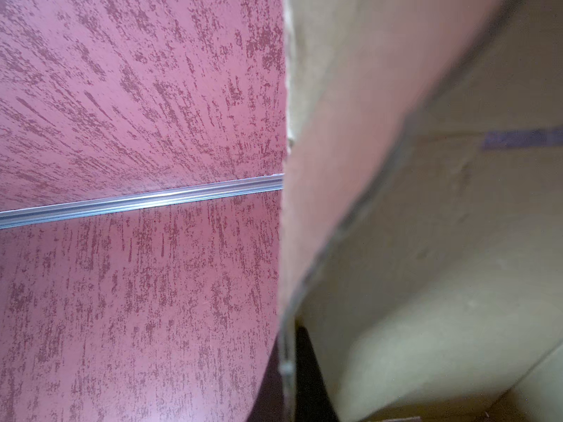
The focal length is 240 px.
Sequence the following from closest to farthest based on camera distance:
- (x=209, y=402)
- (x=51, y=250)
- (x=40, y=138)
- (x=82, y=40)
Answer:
(x=82, y=40)
(x=40, y=138)
(x=209, y=402)
(x=51, y=250)

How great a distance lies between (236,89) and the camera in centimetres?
39.7

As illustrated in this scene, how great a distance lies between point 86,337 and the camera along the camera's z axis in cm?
63.0

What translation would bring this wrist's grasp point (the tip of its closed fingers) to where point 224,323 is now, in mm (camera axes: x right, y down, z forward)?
(-155, 235, 555)

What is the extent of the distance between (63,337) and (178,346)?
28.9 cm

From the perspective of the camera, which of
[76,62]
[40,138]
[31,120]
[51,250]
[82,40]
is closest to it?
[82,40]

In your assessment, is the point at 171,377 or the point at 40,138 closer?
the point at 40,138

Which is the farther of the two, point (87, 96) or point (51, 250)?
point (51, 250)

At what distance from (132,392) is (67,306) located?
271 millimetres

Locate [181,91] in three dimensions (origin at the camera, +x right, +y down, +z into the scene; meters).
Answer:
(-0.159, -0.180, 0.379)

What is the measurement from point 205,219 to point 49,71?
46.0 centimetres

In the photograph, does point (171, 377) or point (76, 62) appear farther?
point (171, 377)

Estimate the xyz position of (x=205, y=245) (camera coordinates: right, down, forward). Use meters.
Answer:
(-0.221, 0.094, 0.705)

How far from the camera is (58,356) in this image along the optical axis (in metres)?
0.617

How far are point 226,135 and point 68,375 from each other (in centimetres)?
67.4

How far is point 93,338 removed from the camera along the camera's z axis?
24.82 inches

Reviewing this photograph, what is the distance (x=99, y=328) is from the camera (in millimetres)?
637

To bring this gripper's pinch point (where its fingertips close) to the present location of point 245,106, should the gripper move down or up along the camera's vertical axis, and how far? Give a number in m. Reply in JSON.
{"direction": "up", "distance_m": 0.230}

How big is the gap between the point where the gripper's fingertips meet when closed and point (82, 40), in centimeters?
38.7

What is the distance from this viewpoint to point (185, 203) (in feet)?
2.415

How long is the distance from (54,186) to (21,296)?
12.09 inches

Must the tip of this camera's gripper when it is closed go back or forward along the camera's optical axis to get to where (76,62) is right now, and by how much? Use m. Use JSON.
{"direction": "forward", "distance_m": 0.212}

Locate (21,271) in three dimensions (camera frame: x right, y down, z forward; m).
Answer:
(-0.698, 0.152, 0.664)

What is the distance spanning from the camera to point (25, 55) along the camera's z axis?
29.0 centimetres

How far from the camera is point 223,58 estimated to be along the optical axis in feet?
1.111

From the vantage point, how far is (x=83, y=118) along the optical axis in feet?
1.303

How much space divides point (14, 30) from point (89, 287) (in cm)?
59.3
